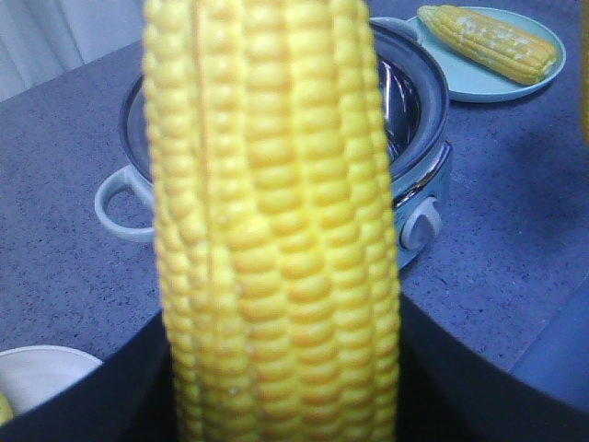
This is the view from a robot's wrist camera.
(1) What's the depth of point x=253, y=146 in this frame? Tell me briefly.
Solution: In camera coordinates, point x=253, y=146 has a depth of 7.4 cm.
(2) What's the depth of point x=365, y=17 in this frame? Tell me briefly.
Solution: In camera coordinates, point x=365, y=17 has a depth of 8.1 cm.
(3) What's the depth of point x=525, y=131 in this frame? Tell me briefly.
Solution: In camera coordinates, point x=525, y=131 has a depth of 48.3 cm.
